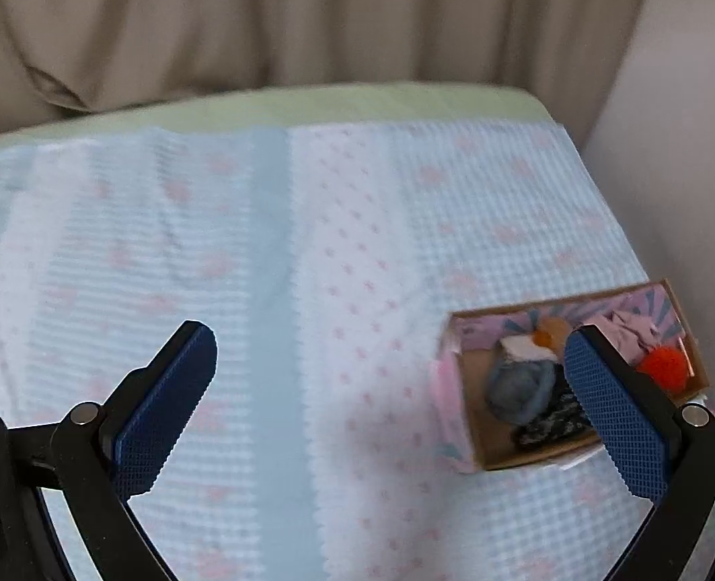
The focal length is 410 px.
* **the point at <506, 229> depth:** 0.612 m
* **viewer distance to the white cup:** white cup not visible
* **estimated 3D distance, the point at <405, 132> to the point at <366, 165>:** 0.110 m
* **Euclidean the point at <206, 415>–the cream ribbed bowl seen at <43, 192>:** cream ribbed bowl not visible
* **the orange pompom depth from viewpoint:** 0.397 m
